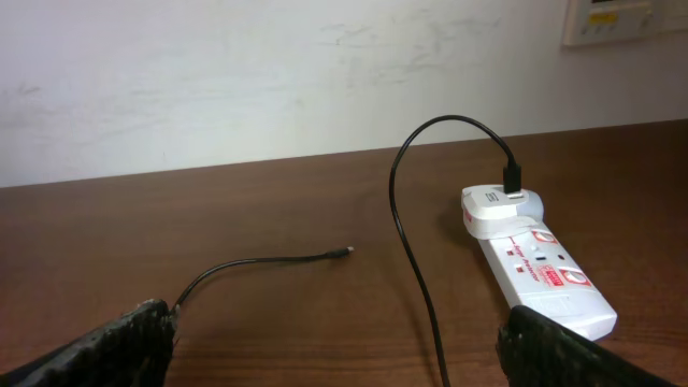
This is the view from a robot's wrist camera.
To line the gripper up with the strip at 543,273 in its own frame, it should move 169mm right and 111mm down.
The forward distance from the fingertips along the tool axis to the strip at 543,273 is 166mm.
